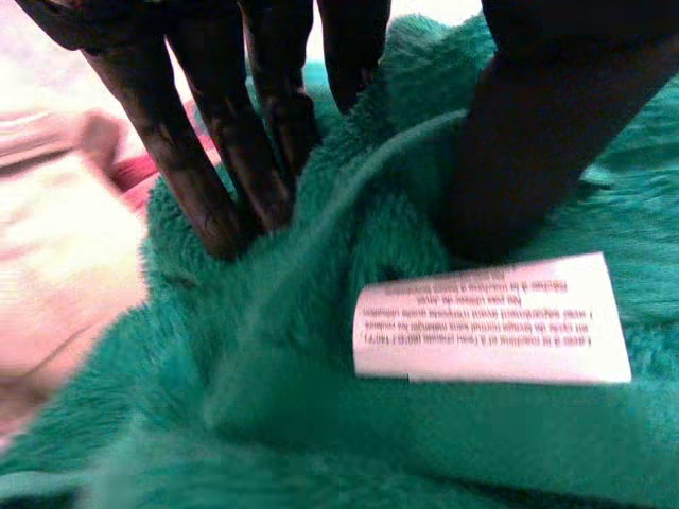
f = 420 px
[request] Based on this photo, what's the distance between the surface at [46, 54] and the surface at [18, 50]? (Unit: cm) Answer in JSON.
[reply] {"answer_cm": 2.6}
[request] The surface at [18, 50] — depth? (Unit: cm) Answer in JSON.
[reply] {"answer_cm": 47.7}
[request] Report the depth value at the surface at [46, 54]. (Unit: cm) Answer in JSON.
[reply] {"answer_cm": 48.8}
